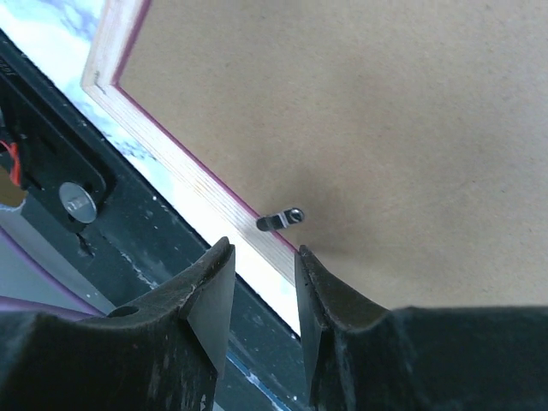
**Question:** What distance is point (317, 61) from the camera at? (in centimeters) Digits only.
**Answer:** 13.2

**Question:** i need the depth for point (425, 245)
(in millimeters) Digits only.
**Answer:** 150

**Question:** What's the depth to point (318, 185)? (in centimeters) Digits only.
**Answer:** 15.6

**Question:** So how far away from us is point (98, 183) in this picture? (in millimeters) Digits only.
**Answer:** 204

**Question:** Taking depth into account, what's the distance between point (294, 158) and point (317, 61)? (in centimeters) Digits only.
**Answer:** 4.3

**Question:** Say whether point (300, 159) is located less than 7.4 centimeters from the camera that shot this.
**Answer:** No

